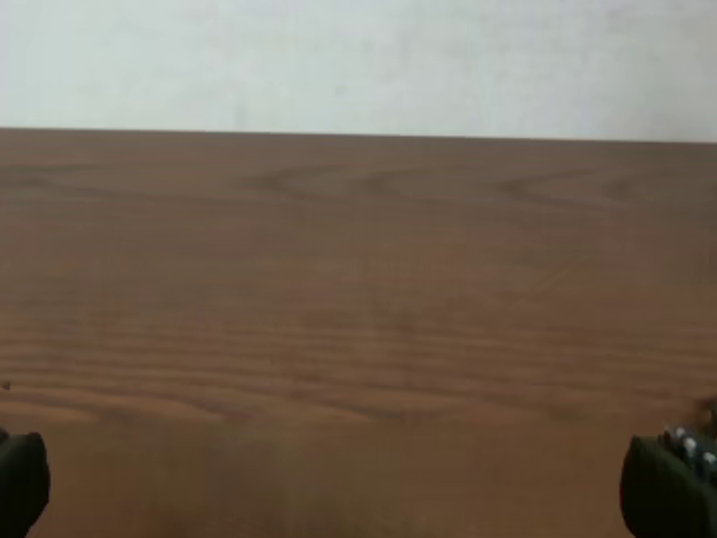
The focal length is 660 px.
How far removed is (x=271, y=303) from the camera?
39.5cm

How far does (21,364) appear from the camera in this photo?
34.2 cm

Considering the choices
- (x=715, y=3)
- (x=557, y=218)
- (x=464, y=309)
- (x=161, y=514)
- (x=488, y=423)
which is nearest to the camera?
(x=161, y=514)

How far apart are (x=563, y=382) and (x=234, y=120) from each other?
379 millimetres

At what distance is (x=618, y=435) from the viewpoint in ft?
1.072

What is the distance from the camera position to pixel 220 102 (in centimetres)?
58.4

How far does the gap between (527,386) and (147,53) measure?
423 mm

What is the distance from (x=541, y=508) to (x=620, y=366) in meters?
0.112

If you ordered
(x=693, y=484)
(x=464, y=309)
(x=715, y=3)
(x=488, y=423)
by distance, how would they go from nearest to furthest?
(x=693, y=484), (x=488, y=423), (x=464, y=309), (x=715, y=3)

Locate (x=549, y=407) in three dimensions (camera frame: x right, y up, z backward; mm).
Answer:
(96, -69, -339)

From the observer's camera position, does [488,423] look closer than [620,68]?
Yes

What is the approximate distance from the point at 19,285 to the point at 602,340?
0.350m

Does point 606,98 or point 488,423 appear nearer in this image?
point 488,423

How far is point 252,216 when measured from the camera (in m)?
0.478

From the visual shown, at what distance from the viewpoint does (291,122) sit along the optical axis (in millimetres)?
596

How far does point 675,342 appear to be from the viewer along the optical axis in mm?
389

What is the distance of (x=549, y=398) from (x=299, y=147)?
33.2cm

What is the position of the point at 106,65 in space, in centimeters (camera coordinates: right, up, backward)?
(-22.2, 17.9, -56.5)

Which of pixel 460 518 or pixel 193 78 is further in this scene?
pixel 193 78

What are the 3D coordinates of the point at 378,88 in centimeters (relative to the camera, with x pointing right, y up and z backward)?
(1.8, 16.1, -57.9)

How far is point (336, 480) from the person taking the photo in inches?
11.58

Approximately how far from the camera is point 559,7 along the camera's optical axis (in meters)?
0.547

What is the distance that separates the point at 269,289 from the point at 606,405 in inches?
7.88
